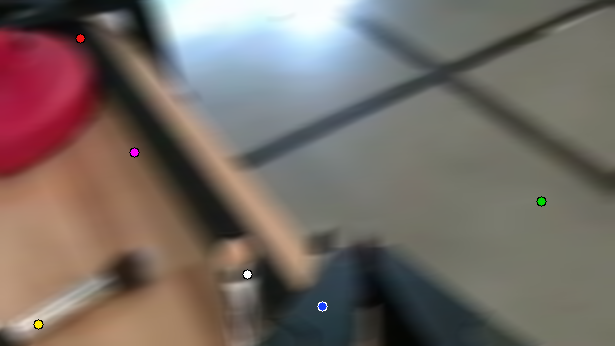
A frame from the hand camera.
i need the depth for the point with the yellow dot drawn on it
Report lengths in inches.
9.9
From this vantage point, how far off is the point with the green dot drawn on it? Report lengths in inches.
55.7
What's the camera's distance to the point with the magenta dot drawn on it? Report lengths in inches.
13.7
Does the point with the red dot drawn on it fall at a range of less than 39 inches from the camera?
yes
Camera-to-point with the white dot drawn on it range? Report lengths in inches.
9.9
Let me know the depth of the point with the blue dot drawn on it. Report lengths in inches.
3.1
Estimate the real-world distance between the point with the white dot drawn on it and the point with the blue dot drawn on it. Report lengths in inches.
7.0
